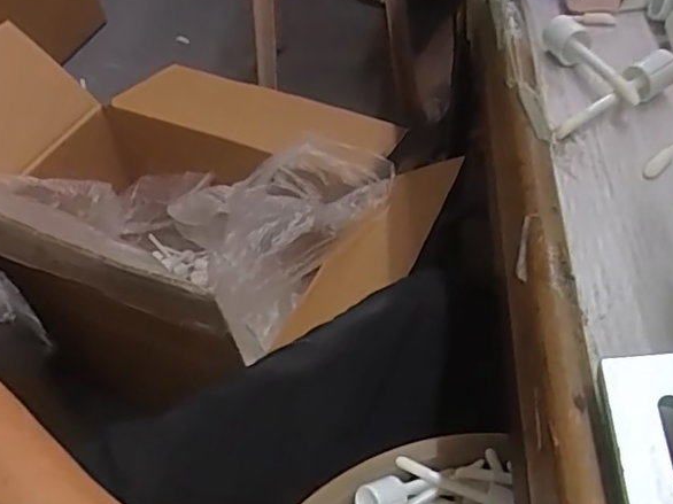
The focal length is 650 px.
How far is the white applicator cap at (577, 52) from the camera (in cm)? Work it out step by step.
Opposite edges: (549, 21), (634, 106)
True size ≈ 6.5 cm
Apparent size = √((634 − 549)² + (106 − 21)²) = 120 px
Distance from the camera = focal length × true size ÷ apparent size = 650 × 6.5 ÷ 120 = 35.2 cm
